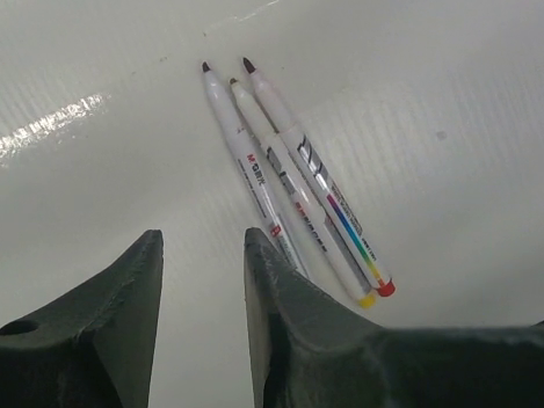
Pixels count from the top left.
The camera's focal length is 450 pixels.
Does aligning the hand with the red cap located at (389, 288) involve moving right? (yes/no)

Yes.

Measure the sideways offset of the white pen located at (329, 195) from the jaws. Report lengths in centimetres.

5.5 right

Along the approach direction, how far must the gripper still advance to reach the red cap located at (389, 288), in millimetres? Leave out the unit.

20

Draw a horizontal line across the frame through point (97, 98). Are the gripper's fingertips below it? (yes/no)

Yes.

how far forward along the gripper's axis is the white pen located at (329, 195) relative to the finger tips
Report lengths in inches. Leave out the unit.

1.8

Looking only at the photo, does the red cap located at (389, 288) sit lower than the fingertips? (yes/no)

Yes.

